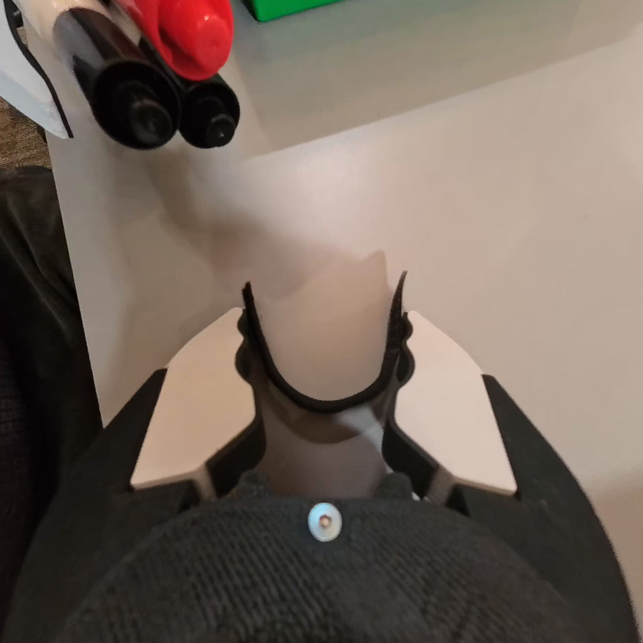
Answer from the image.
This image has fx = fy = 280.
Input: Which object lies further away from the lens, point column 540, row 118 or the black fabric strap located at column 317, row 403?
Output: Point column 540, row 118 sits farther back.
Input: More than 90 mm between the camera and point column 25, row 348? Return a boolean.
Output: True
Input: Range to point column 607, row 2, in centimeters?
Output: It's about 18.4 cm away.
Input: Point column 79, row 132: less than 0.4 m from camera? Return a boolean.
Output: True
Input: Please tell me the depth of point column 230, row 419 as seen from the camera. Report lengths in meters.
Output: That's 0.074 m.
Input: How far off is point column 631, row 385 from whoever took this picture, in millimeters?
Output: That's 138 mm.
